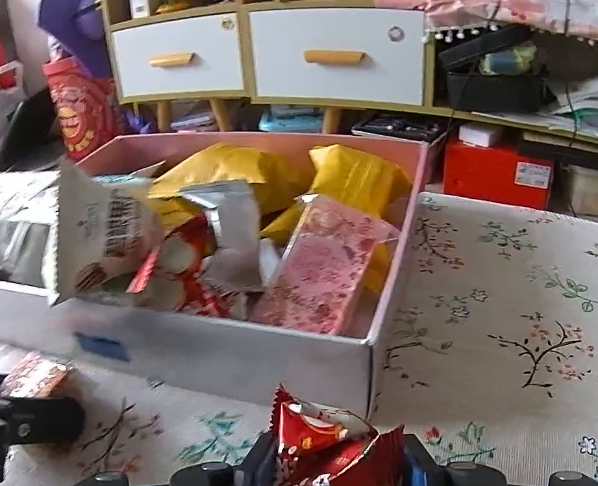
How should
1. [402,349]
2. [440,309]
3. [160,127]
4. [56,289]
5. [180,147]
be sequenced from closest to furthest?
[56,289], [402,349], [440,309], [180,147], [160,127]

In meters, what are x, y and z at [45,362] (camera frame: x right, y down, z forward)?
(-0.119, 0.050, 0.198)

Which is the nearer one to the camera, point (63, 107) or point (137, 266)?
point (137, 266)

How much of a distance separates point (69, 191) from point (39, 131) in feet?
5.399

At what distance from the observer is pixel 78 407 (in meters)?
0.181

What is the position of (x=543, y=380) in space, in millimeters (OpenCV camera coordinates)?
(111, 59, 193)

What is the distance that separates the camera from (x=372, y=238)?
21.9 cm

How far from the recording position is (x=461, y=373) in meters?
0.202

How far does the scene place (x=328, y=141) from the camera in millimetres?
332

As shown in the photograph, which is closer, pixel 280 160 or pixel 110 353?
pixel 110 353

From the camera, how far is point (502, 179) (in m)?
0.936

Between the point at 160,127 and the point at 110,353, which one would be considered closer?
the point at 110,353

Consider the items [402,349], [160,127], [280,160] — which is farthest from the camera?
[160,127]

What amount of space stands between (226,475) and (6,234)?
9.20 inches

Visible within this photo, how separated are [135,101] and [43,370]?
44.30 inches

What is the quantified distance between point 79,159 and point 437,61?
1.073 metres

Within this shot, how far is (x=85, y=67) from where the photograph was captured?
119.4cm

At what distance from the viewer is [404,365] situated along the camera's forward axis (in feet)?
0.689

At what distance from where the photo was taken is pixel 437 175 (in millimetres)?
1058

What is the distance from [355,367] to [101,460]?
0.113 metres

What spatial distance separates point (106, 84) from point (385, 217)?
1290 mm

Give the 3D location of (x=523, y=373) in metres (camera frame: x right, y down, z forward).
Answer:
(0.102, 0.057, 0.198)

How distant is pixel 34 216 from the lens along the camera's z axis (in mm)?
253
